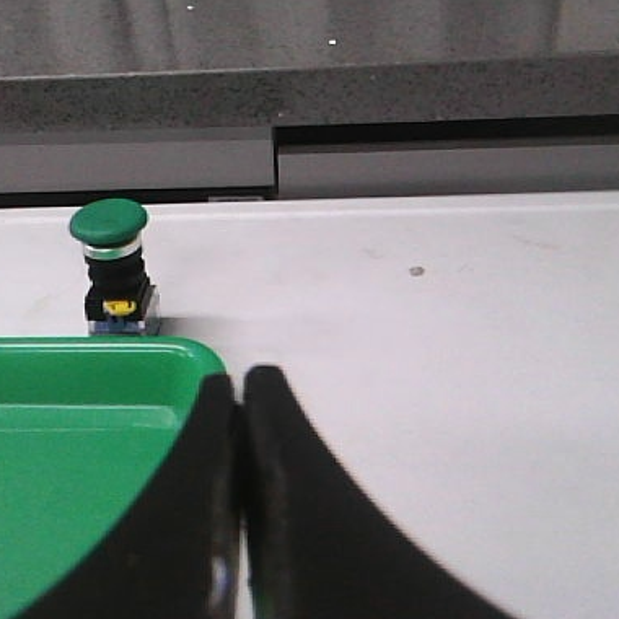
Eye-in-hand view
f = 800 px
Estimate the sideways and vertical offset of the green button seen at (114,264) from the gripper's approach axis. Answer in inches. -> The gripper should go 2.5 inches to the left and 3.5 inches down.
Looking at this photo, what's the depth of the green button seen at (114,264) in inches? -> It's roughly 15.2 inches from the lens.
